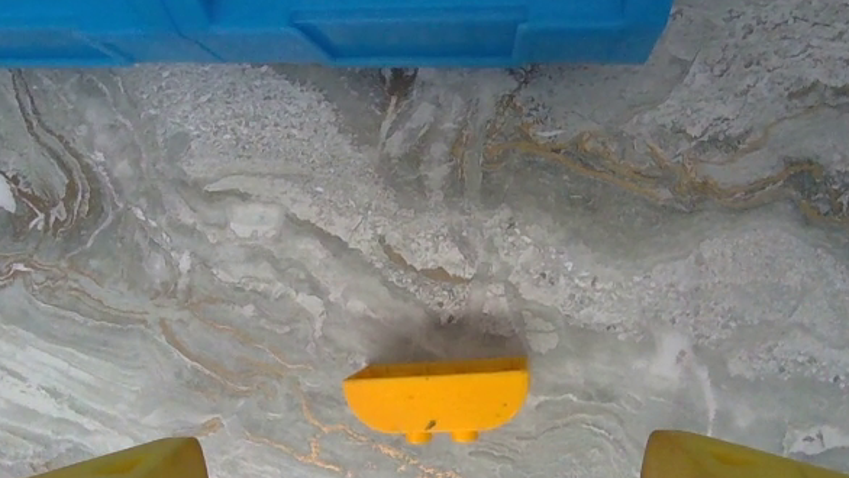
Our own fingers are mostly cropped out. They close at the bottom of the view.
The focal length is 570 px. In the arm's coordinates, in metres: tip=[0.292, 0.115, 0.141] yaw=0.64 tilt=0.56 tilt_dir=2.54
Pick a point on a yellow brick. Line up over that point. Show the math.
Yellow brick: at (436, 397)
Going straight down, the gripper lands at: (483, 380)
Gap right in the picture ≈ -0.016 m
Gap up in the picture ≈ -0.006 m
Picture right, in the arm's axes = (cos(yaw), sin(yaw)) = (cos(0.64), sin(0.64)) = (0.802, 0.597)
Picture up, in the arm's axes = (-sin(yaw), cos(yaw)) = (-0.597, 0.802)
Move = gap right × picture right + gap up × picture up = -0.016 × (0.802, 0.597) + (-0.006) × (-0.597, 0.802) = (-0.009, -0.014) m
New position = tip + move = (0.292, 0.115) + (-0.009, -0.014) = (0.283, 0.101) m
Length of the move = √((-0.009)² + (-0.014)²) = 0.017 m
Lined up before the move (within 0.02 m)? 0.017 < 0.02, so yes
